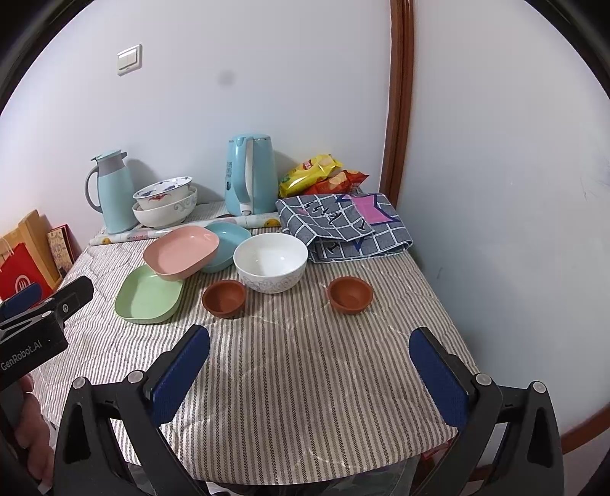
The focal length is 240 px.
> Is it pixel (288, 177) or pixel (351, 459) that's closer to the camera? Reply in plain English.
Of pixel (288, 177) and pixel (351, 459), nearest the camera position is pixel (351, 459).
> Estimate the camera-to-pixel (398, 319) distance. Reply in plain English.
The depth of pixel (398, 319) is 34.8cm.
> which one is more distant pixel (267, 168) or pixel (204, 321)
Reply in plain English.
For pixel (267, 168) versus pixel (204, 321), the deeper object is pixel (267, 168).
